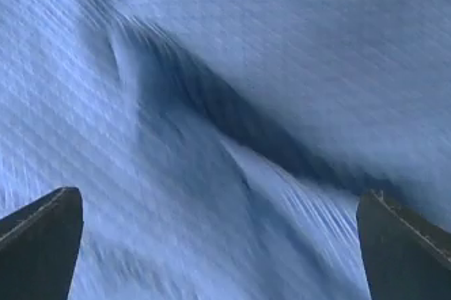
In gripper-forward terms, how far away is the blue cloth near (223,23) from the tips? Tell me briefly. 15.0cm forward.
Does the extended centerline of the gripper come within 2.2cm of the blue cloth? no
